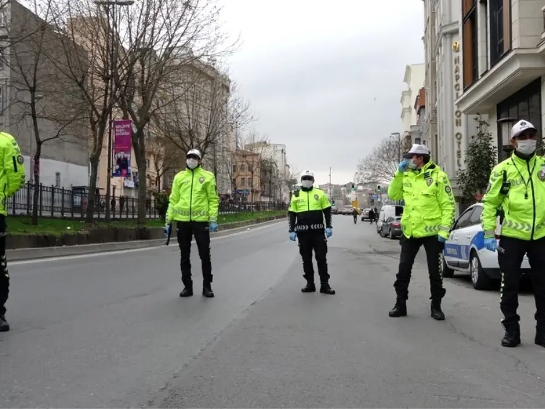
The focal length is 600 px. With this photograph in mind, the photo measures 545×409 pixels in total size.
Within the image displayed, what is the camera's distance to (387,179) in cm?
7870

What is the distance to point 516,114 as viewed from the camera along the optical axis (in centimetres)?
2464

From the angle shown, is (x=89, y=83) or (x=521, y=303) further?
(x=89, y=83)

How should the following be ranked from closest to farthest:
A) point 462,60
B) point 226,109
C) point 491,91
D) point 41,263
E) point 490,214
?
1. point 490,214
2. point 41,263
3. point 491,91
4. point 462,60
5. point 226,109

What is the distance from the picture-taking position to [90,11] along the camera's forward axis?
23.7 metres

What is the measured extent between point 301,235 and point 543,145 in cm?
749

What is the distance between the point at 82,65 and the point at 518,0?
16126 mm

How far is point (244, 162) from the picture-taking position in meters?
72.1

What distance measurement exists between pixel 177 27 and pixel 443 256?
16339mm

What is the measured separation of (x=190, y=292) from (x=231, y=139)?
47450 millimetres

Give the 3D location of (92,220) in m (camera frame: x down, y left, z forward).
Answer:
(0.65, 7.08, 23.82)

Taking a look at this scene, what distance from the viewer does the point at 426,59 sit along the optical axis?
59.9m

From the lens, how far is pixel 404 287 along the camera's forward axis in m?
7.09

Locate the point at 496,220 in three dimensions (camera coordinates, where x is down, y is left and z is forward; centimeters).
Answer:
(15, -217, 584)

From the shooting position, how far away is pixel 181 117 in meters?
40.1

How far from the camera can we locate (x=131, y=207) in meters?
32.6

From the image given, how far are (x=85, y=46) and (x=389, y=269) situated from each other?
16.9 metres

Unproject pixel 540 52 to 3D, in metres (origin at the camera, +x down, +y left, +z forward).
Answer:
(-5.09, -8.97, 20.23)

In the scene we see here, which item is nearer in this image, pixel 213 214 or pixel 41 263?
pixel 213 214

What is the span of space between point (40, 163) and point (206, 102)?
46.9 ft

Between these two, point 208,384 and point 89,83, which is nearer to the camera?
point 208,384

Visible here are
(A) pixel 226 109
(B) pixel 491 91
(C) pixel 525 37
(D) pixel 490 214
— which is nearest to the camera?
(D) pixel 490 214

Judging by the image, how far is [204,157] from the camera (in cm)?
4715
